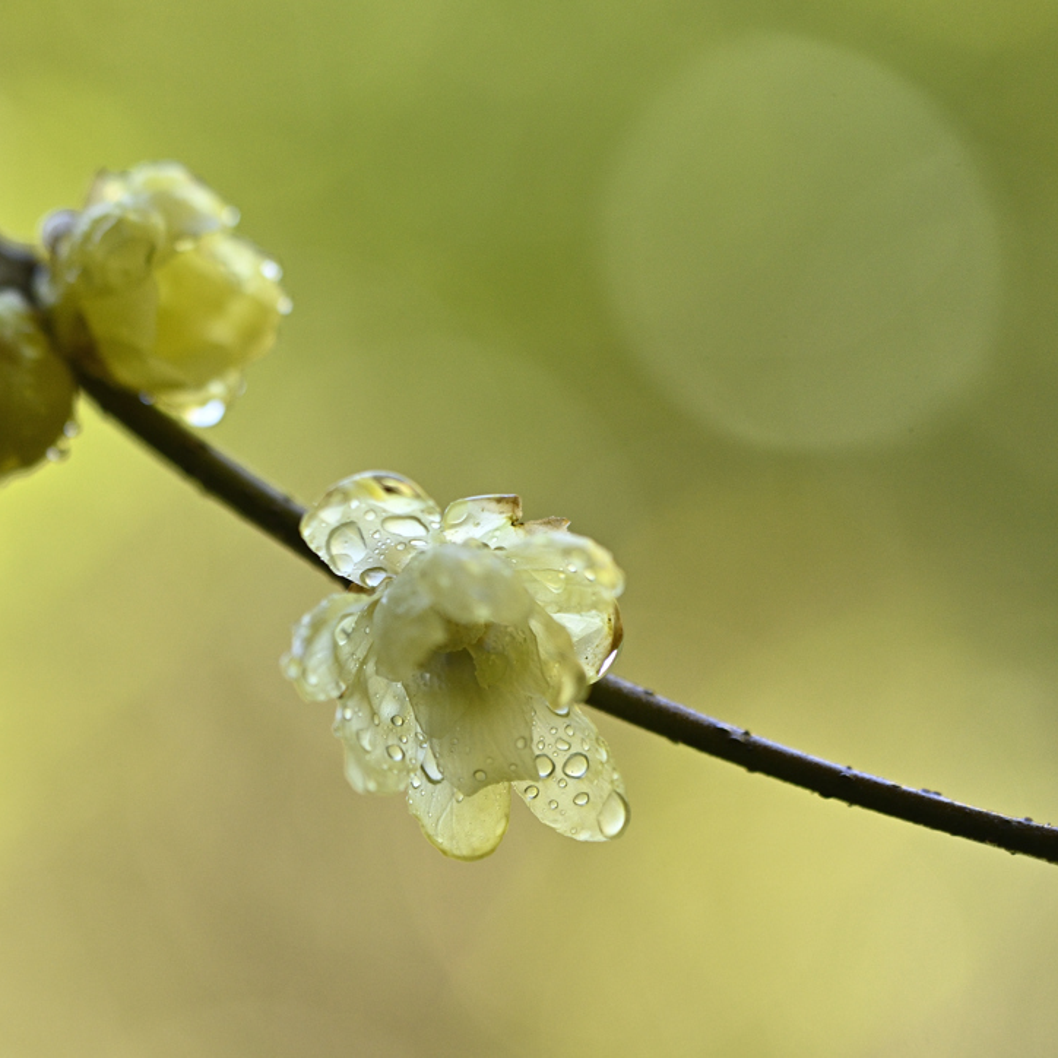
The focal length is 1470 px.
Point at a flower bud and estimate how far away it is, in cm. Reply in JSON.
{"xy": [164, 291], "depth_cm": 8.6}
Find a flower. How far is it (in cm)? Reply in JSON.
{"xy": [465, 661], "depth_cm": 7.8}
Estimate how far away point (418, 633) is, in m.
0.072
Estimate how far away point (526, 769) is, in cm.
7.6
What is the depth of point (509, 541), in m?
0.076
